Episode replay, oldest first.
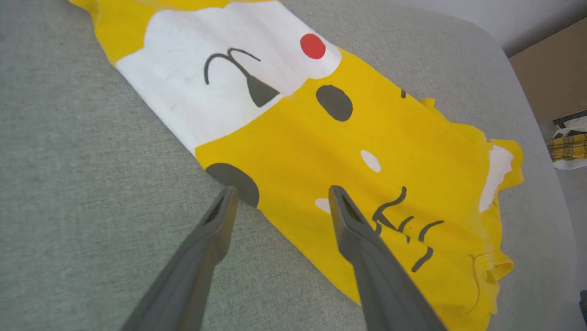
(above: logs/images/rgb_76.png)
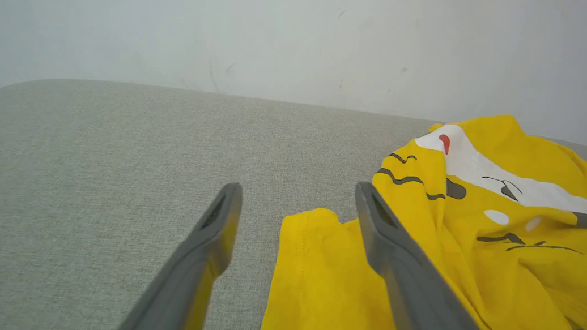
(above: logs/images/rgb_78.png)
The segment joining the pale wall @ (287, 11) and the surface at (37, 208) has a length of 18 inches.
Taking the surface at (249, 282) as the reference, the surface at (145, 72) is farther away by 15 inches.
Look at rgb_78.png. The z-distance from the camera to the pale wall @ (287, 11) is 20 inches.
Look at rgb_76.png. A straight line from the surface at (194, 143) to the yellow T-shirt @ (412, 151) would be 7 inches long.
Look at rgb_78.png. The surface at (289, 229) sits 8 inches from the camera.
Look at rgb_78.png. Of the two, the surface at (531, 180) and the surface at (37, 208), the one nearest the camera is the surface at (37, 208).
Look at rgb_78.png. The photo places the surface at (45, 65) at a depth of 22 inches.
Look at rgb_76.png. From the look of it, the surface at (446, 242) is 7 inches from the camera.
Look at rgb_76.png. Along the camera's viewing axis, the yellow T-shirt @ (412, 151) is 8 inches out.
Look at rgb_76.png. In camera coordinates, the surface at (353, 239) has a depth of 3 inches.
